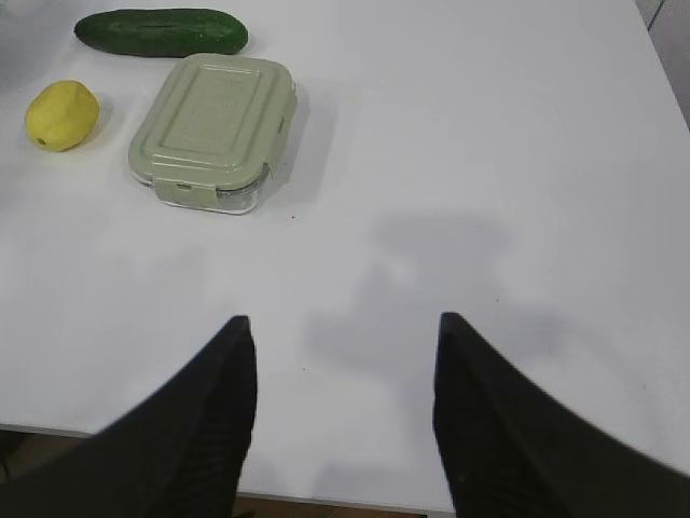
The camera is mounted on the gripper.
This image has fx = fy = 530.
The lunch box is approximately 10.9 cm in width.
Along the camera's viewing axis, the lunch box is 40.0 cm out.
